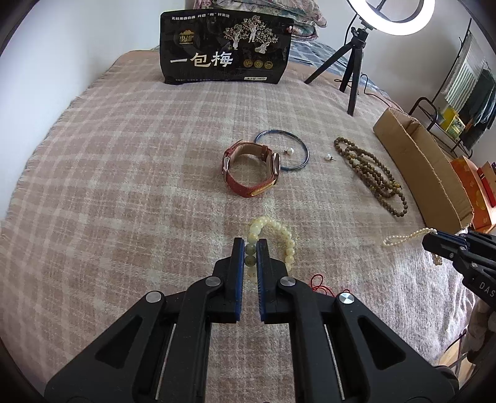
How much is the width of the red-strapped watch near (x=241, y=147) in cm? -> Approximately 5.4 cm
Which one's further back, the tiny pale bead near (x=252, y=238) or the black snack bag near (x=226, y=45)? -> The black snack bag
